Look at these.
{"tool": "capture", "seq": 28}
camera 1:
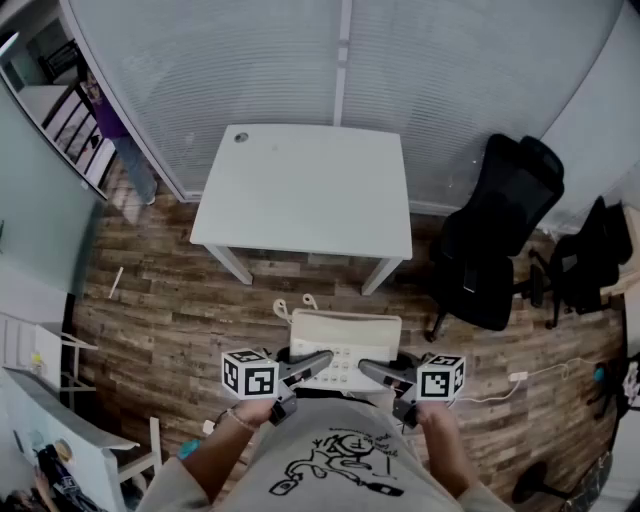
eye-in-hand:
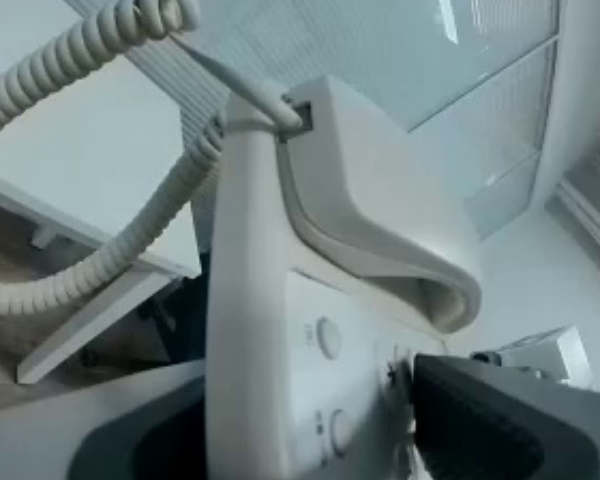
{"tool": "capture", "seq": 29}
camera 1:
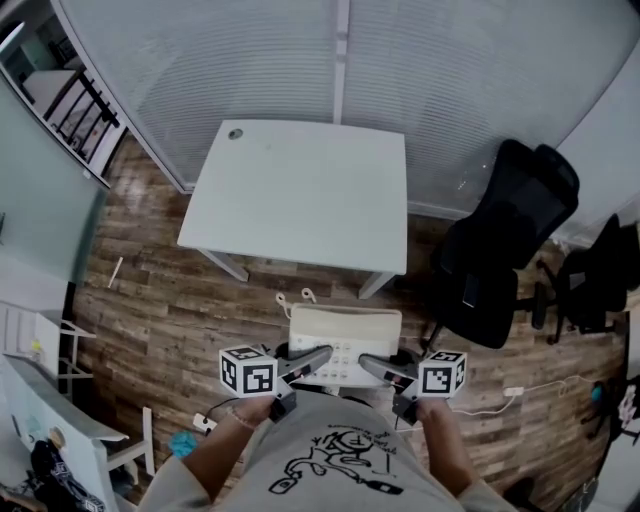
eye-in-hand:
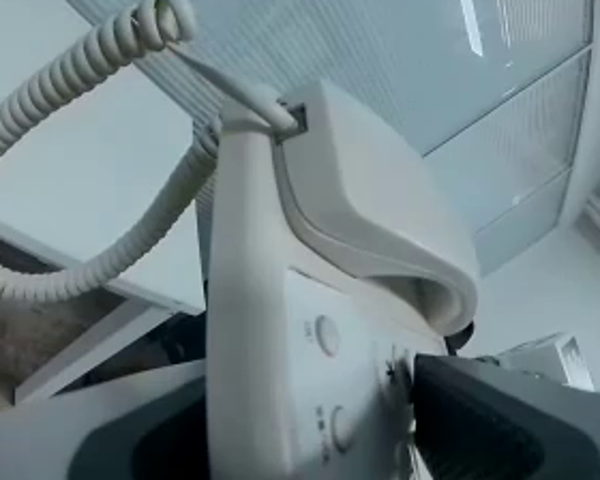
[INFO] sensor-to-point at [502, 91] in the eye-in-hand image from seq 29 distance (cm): 105.9
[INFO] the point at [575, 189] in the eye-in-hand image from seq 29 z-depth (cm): 198.8
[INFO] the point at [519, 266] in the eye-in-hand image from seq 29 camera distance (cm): 260.9
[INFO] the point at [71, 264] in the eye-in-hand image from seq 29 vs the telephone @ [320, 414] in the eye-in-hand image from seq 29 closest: telephone @ [320, 414] in the eye-in-hand image from seq 29
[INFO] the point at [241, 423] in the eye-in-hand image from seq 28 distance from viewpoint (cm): 5.7
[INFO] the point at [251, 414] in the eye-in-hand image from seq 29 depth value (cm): 5.4
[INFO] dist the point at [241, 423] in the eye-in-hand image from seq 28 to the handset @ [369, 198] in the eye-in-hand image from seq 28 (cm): 5.6
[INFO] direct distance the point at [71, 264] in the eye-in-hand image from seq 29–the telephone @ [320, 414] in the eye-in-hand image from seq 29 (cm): 37.1
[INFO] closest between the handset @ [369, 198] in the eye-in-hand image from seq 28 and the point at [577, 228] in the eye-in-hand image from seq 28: handset @ [369, 198] in the eye-in-hand image from seq 28
